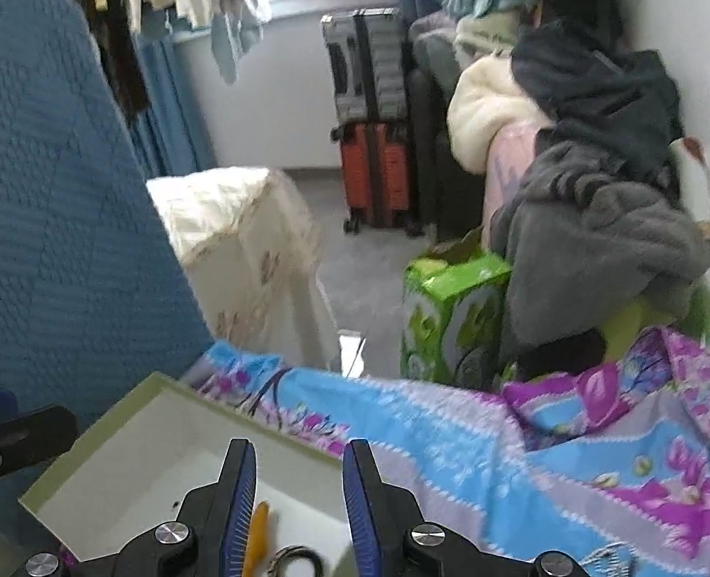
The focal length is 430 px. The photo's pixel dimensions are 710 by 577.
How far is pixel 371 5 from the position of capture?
161.7 cm

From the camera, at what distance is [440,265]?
771 millimetres

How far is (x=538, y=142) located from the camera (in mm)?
763

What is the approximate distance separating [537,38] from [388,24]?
627mm

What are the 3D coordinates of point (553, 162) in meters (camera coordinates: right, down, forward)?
(0.341, -0.219, 0.656)

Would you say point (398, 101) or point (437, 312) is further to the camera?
point (398, 101)

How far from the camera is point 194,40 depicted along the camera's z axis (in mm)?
1936

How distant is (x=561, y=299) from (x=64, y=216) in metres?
0.619

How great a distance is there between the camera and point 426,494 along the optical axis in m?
0.341

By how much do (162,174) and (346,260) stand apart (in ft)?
4.549

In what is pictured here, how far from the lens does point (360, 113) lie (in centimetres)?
141.7

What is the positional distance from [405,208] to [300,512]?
136.9 cm

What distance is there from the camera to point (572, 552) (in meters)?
0.274

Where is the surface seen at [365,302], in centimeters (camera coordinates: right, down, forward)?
(3.1, 4.4, 132.9)

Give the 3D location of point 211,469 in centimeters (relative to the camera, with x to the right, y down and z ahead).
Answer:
(-14.1, 17.9, 38.1)

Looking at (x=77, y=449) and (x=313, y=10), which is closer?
(x=77, y=449)

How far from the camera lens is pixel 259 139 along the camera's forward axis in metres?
2.259

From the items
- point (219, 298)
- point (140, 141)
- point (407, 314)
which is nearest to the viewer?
point (219, 298)

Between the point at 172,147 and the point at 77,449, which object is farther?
the point at 172,147

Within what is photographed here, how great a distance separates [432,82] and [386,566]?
139.6 centimetres

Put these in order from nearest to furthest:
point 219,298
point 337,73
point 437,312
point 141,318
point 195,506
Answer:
point 195,506 < point 141,318 < point 219,298 < point 437,312 < point 337,73

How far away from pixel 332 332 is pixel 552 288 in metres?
0.484

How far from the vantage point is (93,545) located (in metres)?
0.297
